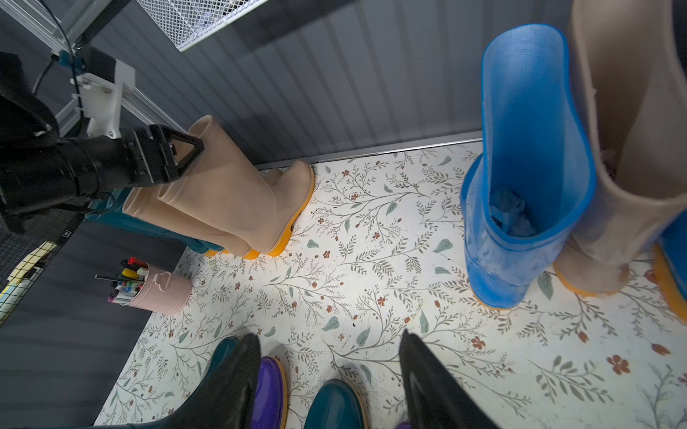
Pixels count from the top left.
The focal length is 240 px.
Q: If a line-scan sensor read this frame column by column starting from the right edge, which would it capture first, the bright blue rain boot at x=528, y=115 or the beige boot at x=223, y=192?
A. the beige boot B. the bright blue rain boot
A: B
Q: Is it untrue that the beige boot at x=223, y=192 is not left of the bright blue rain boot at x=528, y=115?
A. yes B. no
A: A
